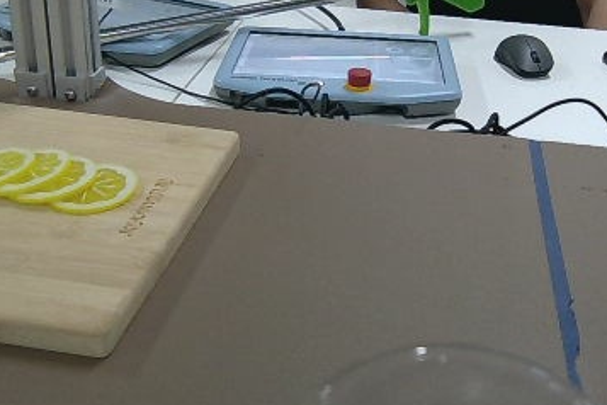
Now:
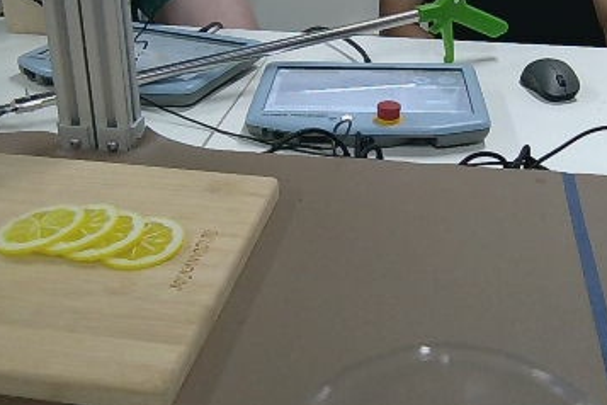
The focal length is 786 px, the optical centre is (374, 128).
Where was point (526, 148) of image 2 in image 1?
[494, 116]
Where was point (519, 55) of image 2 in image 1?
[495, 31]
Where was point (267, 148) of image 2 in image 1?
[232, 107]
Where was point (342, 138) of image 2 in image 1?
[310, 102]
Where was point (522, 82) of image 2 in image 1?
[496, 57]
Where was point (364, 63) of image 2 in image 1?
[338, 32]
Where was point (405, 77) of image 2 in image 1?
[378, 47]
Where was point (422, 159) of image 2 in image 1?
[390, 123]
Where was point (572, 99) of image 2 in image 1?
[545, 76]
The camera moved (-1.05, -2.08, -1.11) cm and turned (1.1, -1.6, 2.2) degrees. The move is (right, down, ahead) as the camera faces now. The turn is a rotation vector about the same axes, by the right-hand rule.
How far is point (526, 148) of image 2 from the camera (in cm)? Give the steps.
Same point in image 1: (494, 116)
Lens distortion: small
Corrected for the turn = (494, 116) rotated by (-1.1, 1.6, -2.2) degrees = (516, 126)
Parallax in y = 126 - 148 = -22 px
Pixels from centre = 126 - 128 = -2 px
Depth = (focal length × move down - pixels from centre × move ahead) / parallax = (786 × (-2.08) - (-2) × (-1.11)) / (-22) = (-1634.88 - 2.22) / (-22) = -1637.1 / (-22) = 74.4 cm
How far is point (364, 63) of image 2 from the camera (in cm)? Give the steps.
Same point in image 1: (338, 32)
Lens distortion: small
Corrected for the turn = (338, 32) rotated by (-1.1, 1.6, -2.2) degrees = (357, 48)
Parallax in y = 48 - 63 = -15 px
Pixels from centre = 48 - 128 = -80 px
Depth = (focal length × move down - pixels from centre × move ahead) / parallax = (786 × (-2.08) - (-80) × (-1.11)) / (-15) = (-1634.88 - 88.8) / (-15) = -1723.68 / (-15) = 114.9 cm
